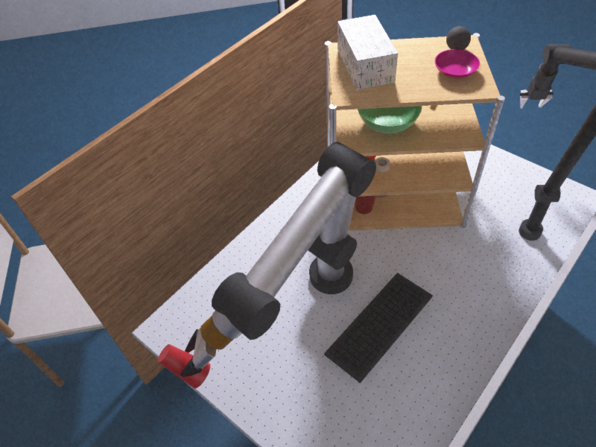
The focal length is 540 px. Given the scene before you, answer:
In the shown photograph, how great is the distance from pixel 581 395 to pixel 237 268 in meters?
1.517

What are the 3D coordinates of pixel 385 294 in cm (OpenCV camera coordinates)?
(26.6, 21.6, 162.8)

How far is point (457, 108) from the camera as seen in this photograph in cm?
162.9

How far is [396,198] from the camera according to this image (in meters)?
1.872

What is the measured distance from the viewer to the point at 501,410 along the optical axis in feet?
7.052

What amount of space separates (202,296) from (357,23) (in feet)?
3.060

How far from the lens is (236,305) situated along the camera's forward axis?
1149 millimetres

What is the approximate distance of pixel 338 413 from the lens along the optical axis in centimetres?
142.7

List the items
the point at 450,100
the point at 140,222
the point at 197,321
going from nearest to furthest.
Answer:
the point at 450,100
the point at 197,321
the point at 140,222

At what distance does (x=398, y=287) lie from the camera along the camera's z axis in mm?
1641

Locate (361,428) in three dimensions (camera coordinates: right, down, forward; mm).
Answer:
(167, 535, 1400)

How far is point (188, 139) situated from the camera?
176.6 cm

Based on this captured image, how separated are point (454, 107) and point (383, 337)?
2.384 ft

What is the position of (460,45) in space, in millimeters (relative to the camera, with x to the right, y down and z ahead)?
(450, -493, 1478)

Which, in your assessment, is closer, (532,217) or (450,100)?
(450,100)

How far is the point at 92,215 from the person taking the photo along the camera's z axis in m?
1.598

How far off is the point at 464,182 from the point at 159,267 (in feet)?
3.658

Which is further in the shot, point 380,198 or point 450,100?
point 380,198

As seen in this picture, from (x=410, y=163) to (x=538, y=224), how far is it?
1.465 feet

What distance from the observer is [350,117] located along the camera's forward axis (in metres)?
1.631

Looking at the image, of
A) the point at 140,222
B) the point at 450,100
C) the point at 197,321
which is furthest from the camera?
the point at 140,222

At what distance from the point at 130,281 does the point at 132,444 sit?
0.735 m

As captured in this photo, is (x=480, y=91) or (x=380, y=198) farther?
(x=380, y=198)
